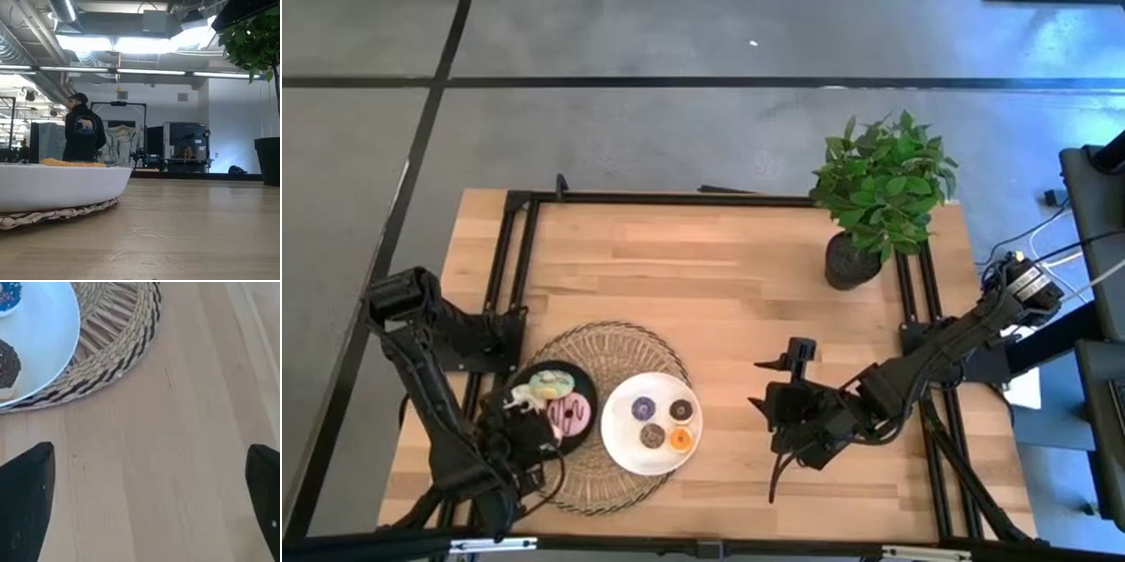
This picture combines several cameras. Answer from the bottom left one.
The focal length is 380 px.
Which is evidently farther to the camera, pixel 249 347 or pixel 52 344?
pixel 249 347

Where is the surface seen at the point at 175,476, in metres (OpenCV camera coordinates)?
(0.032, 0.048, 0.342)

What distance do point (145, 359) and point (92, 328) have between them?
0.063 metres

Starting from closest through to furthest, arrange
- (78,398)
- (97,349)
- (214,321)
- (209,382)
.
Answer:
(78,398) < (97,349) < (209,382) < (214,321)

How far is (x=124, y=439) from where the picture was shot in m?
0.332

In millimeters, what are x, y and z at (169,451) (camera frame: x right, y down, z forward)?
(26, 26, 350)

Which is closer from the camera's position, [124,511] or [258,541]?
[124,511]

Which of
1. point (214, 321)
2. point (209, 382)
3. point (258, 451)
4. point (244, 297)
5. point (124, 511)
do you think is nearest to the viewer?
point (258, 451)

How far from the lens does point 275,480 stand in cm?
9.5

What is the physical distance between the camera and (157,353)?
0.393 metres

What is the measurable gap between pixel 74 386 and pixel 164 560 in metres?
0.161

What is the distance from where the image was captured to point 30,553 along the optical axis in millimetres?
85

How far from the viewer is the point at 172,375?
39.1 cm

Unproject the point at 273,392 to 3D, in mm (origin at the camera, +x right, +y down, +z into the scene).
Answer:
(157, -35, 453)

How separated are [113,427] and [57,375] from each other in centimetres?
7.1

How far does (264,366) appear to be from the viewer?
1.530ft

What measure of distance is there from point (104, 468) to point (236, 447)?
14.8cm

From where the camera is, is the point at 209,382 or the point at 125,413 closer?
the point at 125,413

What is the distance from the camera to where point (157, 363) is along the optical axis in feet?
1.272

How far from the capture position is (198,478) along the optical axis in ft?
1.156

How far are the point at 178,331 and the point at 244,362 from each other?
91mm

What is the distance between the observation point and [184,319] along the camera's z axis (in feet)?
1.425

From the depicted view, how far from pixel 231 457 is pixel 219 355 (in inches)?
4.87
